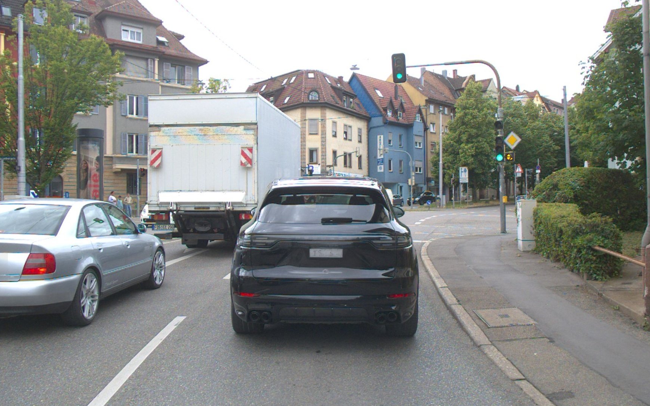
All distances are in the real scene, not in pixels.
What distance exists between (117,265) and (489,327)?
453 centimetres

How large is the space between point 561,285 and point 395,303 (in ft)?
13.4

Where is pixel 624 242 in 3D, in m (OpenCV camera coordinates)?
(4.40, 0.56, 8.99)

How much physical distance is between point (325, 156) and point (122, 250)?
203ft

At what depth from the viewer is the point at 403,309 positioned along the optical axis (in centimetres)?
581

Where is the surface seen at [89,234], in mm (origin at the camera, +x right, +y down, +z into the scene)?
(-2755, 348, 7080)

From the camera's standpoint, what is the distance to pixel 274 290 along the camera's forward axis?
5.71 m

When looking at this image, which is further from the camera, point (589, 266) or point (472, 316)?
point (589, 266)

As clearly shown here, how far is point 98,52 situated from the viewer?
2811 cm

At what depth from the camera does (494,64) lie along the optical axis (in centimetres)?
2016

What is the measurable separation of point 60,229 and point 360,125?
7148cm

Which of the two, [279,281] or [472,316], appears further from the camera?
[472,316]

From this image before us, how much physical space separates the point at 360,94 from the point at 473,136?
1931 centimetres

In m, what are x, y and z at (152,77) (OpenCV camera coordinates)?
(-15.58, -10.81, 54.42)

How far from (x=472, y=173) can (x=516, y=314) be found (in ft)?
196

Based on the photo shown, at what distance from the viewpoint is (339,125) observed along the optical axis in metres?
72.2

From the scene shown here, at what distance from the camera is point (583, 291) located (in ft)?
27.1

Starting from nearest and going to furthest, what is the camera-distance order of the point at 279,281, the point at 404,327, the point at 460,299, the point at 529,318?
the point at 279,281 < the point at 404,327 < the point at 529,318 < the point at 460,299

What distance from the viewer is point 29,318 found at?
7.09 meters

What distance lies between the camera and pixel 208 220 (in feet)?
44.6

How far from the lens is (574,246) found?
9.43 m

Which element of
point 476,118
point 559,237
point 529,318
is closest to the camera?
point 529,318

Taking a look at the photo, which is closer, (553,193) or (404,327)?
(404,327)
